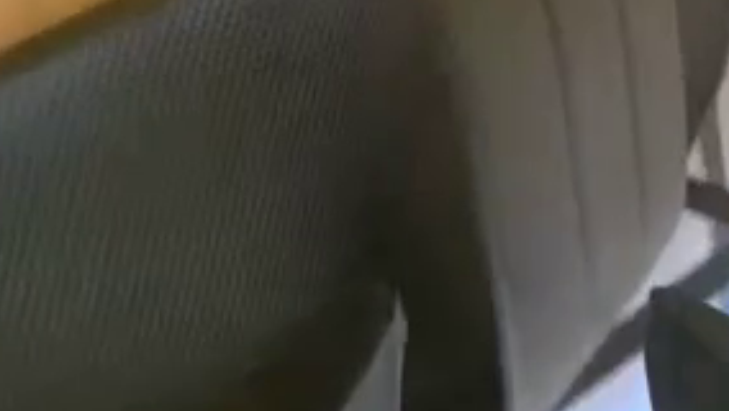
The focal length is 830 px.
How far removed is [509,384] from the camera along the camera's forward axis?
0.134 meters

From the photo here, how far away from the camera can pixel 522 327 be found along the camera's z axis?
13.3cm

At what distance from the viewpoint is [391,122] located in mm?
131

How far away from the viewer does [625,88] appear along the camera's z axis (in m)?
0.144
